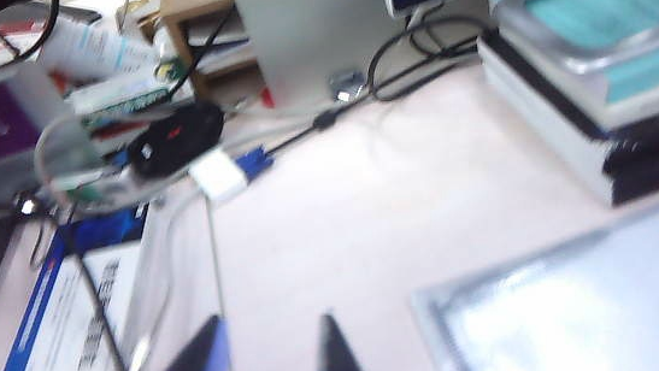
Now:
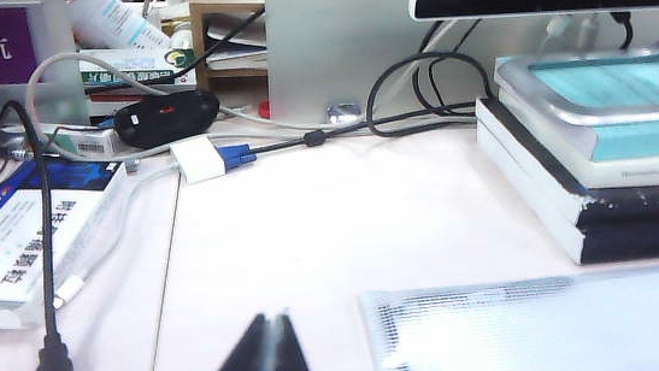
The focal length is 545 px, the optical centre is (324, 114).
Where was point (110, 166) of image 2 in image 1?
[138, 213]
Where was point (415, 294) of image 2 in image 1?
[461, 283]
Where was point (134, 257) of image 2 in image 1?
[189, 302]
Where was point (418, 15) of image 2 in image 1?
[395, 3]
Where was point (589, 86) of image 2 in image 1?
[592, 12]
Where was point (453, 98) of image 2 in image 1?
[452, 38]
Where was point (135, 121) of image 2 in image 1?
[147, 153]
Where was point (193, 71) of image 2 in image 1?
[187, 82]
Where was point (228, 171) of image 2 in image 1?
[250, 181]
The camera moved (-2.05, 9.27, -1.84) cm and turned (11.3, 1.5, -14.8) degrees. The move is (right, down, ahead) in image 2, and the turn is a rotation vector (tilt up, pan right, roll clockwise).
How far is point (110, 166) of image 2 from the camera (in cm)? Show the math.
In image 1: (138, 213)
Lens distortion: small
With the camera's turn undone = (138, 213) rotated by (-11.3, -1.5, 14.8) degrees = (78, 273)
Disparity in y = 273 − 166 = 107 px
Pixels from centre = 273 − 114 = 159 px
Depth = (focal length × move down − pixels from centre × move ahead) ÷ disparity = (545 × 9.27 − 159 × (-1.84)) ÷ 107 = (5052.15 − (-292.56)) ÷ 107 = 5344.71 ÷ 107 = 50.0 cm
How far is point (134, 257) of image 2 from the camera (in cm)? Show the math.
In image 1: (189, 302)
Lens distortion: small
With the camera's turn undone = (189, 302) rotated by (-11.3, -1.5, 14.8) degrees = (99, 385)
Disparity in y = 385 − 257 = 128 px
Pixels from centre = 385 − 114 = 271 px
Depth = (focal length × move down − pixels from centre × move ahead) ÷ disparity = (545 × 9.27 − 271 × (-1.84)) ÷ 128 = (5052.15 − (-498.64)) ÷ 128 = 5550.79 ÷ 128 = 43.4 cm
